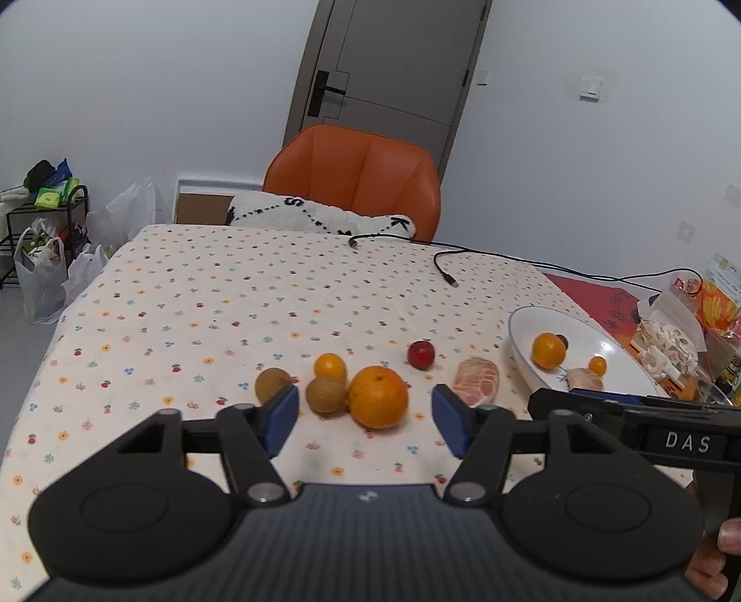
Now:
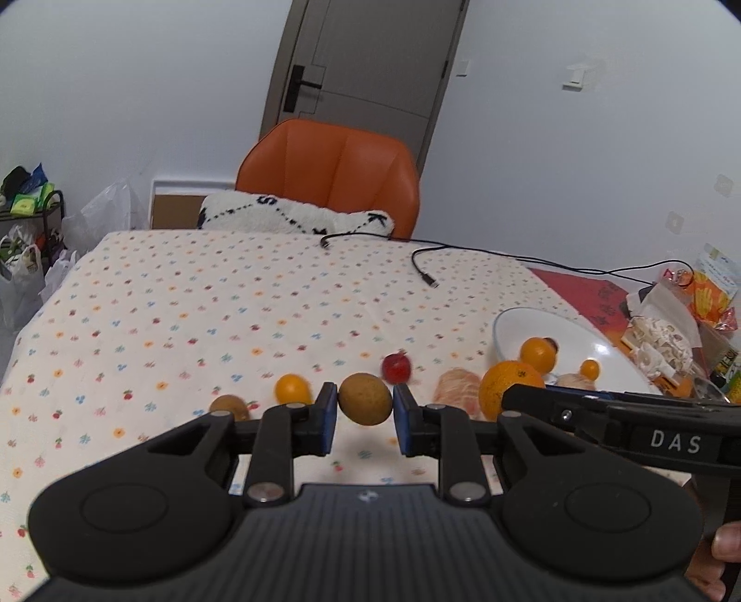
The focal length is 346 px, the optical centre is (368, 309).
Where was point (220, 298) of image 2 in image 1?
[259, 288]
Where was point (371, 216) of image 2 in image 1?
[393, 220]
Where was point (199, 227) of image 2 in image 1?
[229, 225]
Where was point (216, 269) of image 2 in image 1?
[253, 262]
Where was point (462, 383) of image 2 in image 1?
[479, 369]
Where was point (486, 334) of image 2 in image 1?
[501, 330]
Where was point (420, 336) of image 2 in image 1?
[441, 328]
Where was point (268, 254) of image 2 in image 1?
[301, 251]
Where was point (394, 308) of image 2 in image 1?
[418, 303]
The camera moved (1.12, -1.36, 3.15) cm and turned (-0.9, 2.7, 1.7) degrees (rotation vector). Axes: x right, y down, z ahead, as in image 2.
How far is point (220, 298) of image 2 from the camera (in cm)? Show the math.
Match in image 1: (259, 288)
Lens distortion: too large to triangulate
Depth by eye: about 31.0 cm
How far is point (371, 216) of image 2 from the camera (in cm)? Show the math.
Match in image 1: (393, 220)
Lens distortion: small
Without the rotation = (393, 220) rotated by (0.9, -2.7, -1.7) degrees = (374, 214)
Parallax in x = 374 - 371 = 3 px, too small to triangulate
Depth by eye: about 83.2 cm
